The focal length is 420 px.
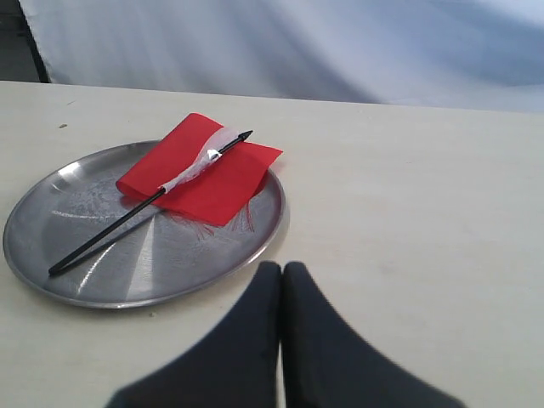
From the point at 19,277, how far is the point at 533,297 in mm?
412

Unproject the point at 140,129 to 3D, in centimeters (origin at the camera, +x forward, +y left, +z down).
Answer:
(58.2, 18.1, -7.9)

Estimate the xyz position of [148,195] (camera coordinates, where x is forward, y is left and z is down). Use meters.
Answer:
(0.430, 0.126, 0.009)

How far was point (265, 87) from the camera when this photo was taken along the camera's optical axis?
1.107 metres

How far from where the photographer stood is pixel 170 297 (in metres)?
0.326

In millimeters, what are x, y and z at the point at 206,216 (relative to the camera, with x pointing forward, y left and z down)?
(416, 65, 29)

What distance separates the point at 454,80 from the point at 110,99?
0.812 m

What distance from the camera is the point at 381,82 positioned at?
1066 mm

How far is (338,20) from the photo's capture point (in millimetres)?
997

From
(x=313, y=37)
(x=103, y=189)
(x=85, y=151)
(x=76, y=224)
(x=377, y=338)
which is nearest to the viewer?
(x=377, y=338)

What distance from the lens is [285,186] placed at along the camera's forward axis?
0.468m

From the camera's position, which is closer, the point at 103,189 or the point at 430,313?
the point at 430,313

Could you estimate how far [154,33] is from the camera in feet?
3.453

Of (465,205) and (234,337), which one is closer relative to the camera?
(234,337)

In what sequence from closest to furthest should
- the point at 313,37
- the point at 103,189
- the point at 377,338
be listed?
the point at 377,338 → the point at 103,189 → the point at 313,37

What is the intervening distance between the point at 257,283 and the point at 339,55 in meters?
1.019

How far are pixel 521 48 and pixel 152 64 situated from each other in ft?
2.955

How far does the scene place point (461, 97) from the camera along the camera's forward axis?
1.062 metres

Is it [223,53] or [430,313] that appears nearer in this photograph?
[430,313]

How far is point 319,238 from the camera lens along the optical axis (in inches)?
15.61

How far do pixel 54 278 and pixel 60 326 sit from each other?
49 mm

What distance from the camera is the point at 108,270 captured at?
1.177 ft

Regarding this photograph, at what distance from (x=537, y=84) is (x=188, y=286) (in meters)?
1.041
